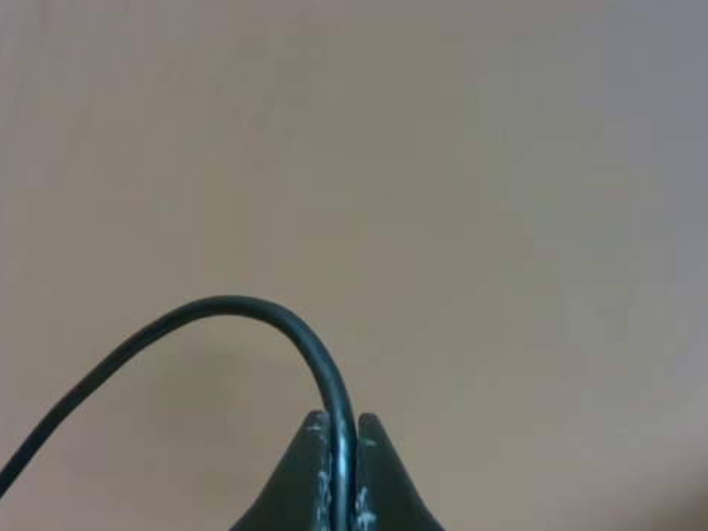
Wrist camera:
Operator: What's the as-the-crow-flies distance from the point at (x=663, y=506) to the point at (x=167, y=223)? Use centimetres. Answer in JSON.
Robot: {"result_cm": 76.5}
Operator: From the camera, how far is the point at (x=134, y=204)? Use centimetres. Answer in JSON.
Robot: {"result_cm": 24.9}
Operator: Along the optical axis, what's the offset from the point at (x=686, y=409) to the point at (x=663, y=506)? Use centimetres. Answer in JSON.
Robot: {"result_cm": 13.1}
Operator: Now determine: the point at (x=699, y=93) or the point at (x=270, y=185), which is farther from the camera? Answer in JSON.
Robot: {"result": "point at (x=699, y=93)"}
Operator: Tell me the distance from the viewpoint to the point at (x=167, y=223). Use centimetres. Answer in JSON.
Robot: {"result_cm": 25.9}
